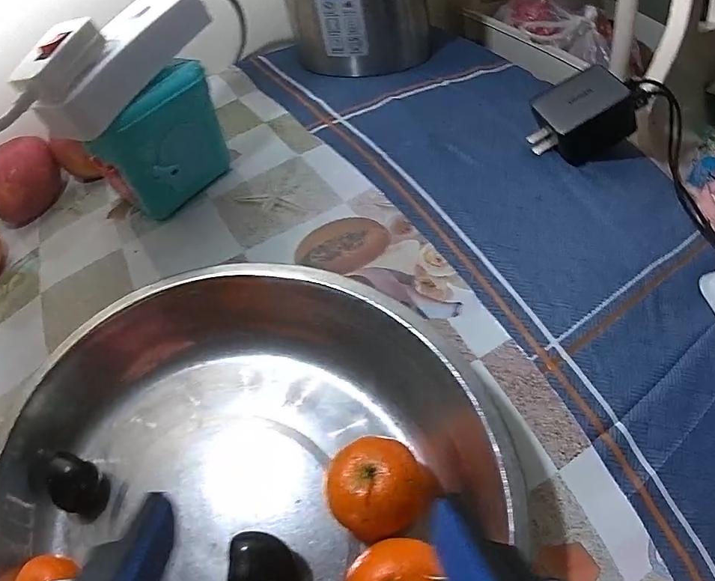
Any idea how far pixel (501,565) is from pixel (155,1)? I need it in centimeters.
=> About 30.8 centimeters.
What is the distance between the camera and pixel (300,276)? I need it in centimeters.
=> About 19.5 centimeters.
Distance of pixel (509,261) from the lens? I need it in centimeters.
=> About 23.3 centimeters.
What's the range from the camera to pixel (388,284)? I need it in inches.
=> About 9.0 inches.
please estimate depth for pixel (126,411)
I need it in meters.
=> About 0.197 meters.
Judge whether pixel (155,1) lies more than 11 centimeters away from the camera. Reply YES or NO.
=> YES.
